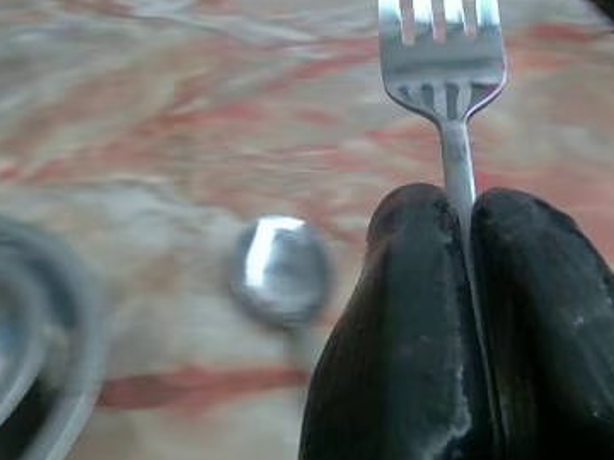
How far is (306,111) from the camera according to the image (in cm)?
43.6

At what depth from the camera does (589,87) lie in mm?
457

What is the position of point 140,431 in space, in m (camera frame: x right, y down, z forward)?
(-0.053, 0.065, 0.241)

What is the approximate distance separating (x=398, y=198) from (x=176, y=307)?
210 mm

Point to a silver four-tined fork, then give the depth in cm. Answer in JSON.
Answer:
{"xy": [442, 69], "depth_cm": 12.5}

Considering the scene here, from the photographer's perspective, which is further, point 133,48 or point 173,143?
point 133,48

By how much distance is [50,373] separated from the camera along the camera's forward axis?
8.32 inches

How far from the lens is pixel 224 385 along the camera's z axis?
25.5 centimetres

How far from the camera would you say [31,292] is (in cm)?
23.8

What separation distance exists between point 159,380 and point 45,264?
5.6cm

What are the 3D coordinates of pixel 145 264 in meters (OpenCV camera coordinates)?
(-0.069, 0.015, 0.314)

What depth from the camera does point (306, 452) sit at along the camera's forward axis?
0.065m

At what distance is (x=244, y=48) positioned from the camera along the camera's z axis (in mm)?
531

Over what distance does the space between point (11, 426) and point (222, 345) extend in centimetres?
8.6

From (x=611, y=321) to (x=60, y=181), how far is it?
35.0cm

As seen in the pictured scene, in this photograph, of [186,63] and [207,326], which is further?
[186,63]

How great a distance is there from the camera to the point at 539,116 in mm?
420

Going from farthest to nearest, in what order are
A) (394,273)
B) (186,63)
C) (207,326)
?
(186,63) > (207,326) > (394,273)
